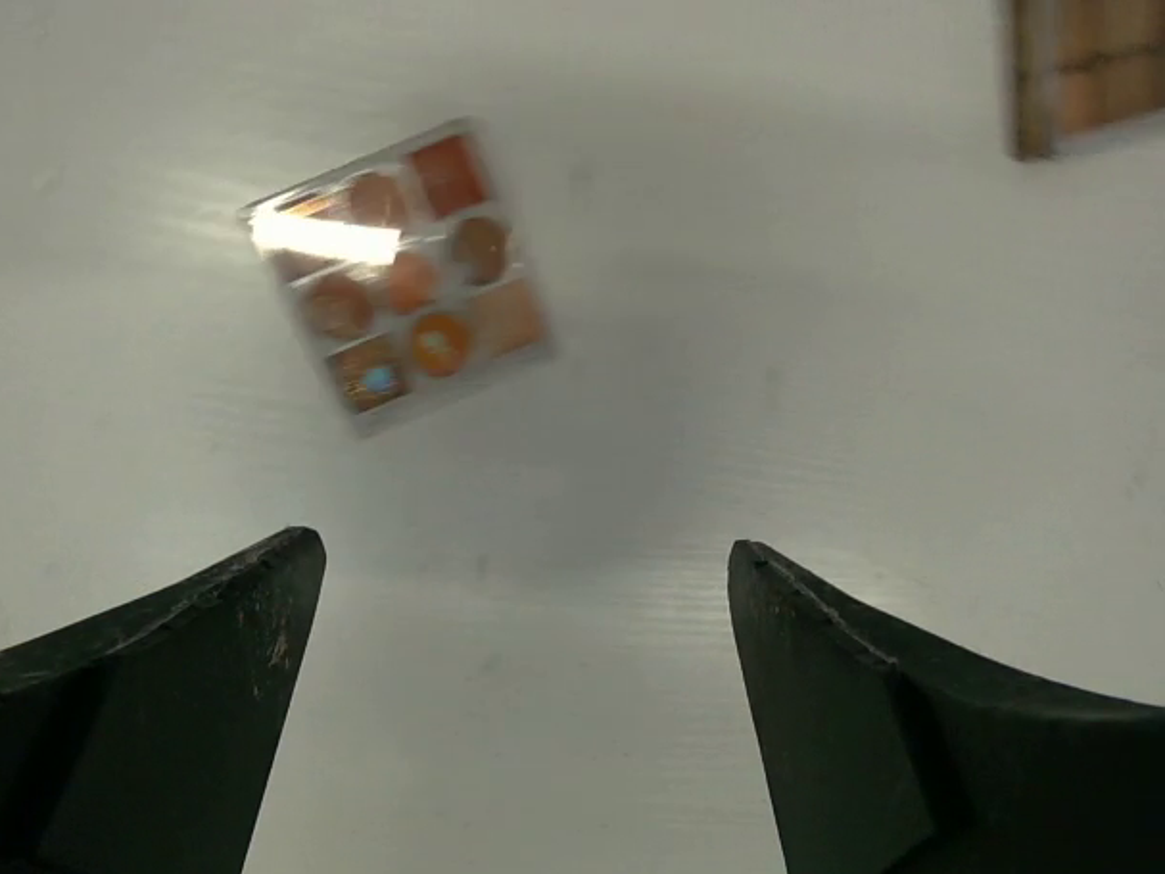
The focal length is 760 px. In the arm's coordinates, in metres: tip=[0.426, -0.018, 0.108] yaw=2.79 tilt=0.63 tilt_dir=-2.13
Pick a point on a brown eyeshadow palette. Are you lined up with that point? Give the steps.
Brown eyeshadow palette: pixel (394, 254)
Spot straight below the gripper: (488, 444)
Offset right in the image ≈ -0.026 m
Offset up in the image ≈ 0.057 m
Image right, in the arm's axes = (cos(yaw), sin(yaw)) = (cos(2.79), sin(2.79)) = (-0.939, 0.344)
Image up, in the arm's axes = (-sin(yaw), cos(yaw)) = (-0.344, -0.939)
Move = offset right * image right + offset up * image up = -0.026 * (-0.939, 0.344) + 0.057 * (-0.344, -0.939) = (0.005, -0.062) m
Goal = tip + move = (0.426, -0.018) + (0.005, -0.062) = (0.431, -0.080) m
Length of the move = sqrt(0.005^2 + (-0.062)^2) = 0.062 m
Lined up (within 0.02 m)? 0.062 >= 0.02, so no
